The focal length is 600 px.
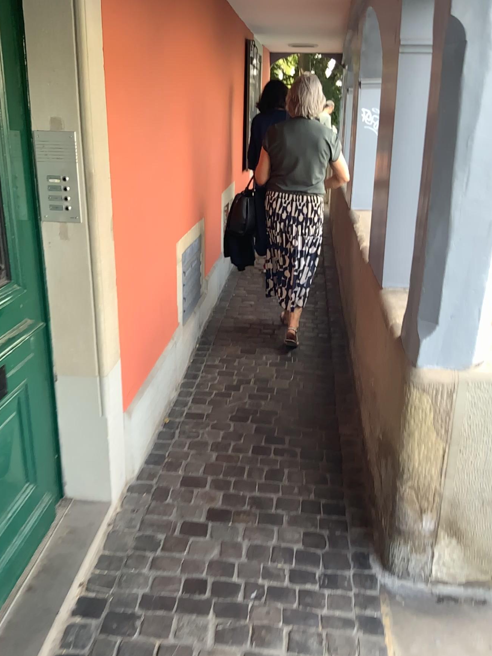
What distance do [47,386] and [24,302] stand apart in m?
0.32

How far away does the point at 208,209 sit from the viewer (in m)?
4.48

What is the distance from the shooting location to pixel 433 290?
1.74 meters

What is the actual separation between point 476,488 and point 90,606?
1.24 metres

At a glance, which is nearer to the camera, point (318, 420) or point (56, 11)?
point (56, 11)

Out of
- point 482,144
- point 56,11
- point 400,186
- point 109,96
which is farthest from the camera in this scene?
point 400,186

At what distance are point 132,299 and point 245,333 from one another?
1.75 m

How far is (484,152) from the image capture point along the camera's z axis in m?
1.56

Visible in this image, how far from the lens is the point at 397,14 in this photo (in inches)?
91.0

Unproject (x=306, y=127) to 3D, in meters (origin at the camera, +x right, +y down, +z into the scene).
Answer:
(0.37, -1.22, 3.65)

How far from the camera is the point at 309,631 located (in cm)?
180

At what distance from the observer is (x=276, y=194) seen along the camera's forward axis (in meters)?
3.74

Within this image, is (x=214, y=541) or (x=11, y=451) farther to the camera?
(x=214, y=541)

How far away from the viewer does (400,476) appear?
6.40 ft

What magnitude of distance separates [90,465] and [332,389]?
153 centimetres

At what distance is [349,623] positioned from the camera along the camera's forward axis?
72.4 inches

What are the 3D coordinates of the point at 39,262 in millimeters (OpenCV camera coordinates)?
(-678, -215, 1969)

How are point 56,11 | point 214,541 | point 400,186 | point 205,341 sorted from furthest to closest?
point 205,341 → point 400,186 → point 214,541 → point 56,11

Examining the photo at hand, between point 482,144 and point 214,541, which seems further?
point 214,541

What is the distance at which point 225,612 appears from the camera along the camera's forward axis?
1.85m

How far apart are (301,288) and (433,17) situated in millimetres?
2326

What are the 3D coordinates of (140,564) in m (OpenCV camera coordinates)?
(-0.35, 0.79, 2.02)

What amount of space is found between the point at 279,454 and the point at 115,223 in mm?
1264
